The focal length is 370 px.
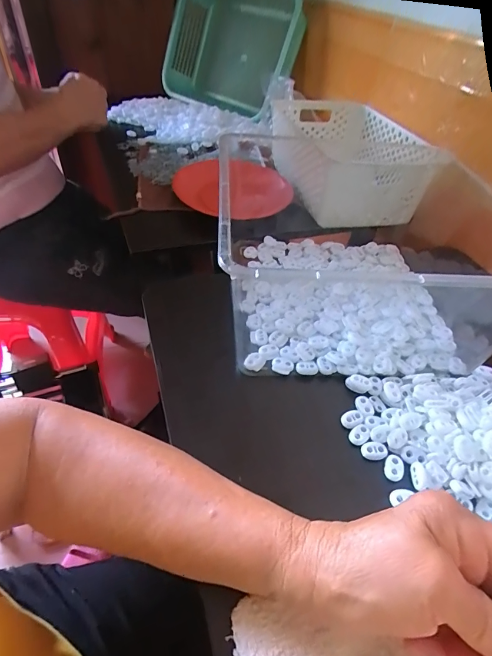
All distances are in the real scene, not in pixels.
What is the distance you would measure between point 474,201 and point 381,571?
568mm

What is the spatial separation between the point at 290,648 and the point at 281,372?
217mm

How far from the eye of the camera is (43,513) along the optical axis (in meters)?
0.25

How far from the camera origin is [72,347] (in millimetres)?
1074

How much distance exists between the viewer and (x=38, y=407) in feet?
0.92

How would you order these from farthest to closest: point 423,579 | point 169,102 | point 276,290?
point 169,102 → point 276,290 → point 423,579

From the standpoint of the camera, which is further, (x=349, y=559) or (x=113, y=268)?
(x=113, y=268)

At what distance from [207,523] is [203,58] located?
56.67 inches

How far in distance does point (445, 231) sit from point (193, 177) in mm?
434

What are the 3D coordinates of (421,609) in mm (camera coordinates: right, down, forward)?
(80, 128, 170)

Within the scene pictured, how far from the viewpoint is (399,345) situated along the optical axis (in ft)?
1.36

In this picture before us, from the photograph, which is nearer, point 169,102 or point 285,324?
point 285,324

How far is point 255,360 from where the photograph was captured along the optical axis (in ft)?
1.26

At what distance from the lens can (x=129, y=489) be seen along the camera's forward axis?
9.48 inches

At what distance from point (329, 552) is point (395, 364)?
24.2 cm

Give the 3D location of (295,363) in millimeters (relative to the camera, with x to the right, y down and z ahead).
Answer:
(51, 36, 389)

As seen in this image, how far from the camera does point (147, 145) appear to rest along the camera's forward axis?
809mm

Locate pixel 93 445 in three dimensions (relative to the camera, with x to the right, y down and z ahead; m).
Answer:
(-0.108, 0.083, 0.264)

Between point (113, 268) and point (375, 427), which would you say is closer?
point (375, 427)

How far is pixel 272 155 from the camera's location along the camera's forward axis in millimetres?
782

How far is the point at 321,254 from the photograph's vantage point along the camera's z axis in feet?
1.76

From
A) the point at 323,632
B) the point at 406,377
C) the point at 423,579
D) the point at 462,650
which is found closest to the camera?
the point at 423,579

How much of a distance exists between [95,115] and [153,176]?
0.14 m
